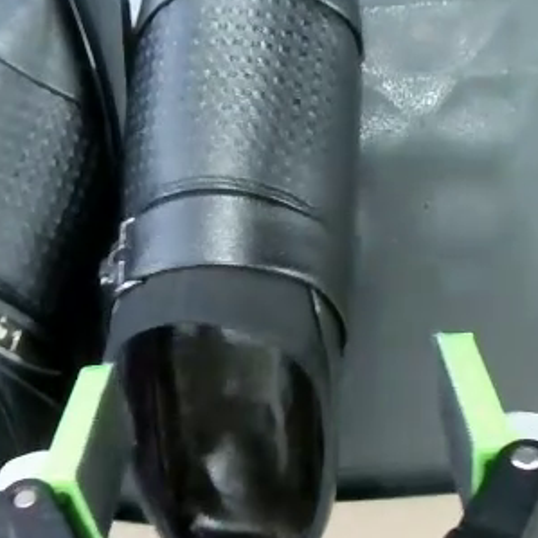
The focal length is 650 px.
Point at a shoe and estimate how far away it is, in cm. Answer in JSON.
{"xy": [231, 263], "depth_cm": 17.3}
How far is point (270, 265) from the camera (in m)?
0.17
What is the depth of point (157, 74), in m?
0.21
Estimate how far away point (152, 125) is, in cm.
20.1
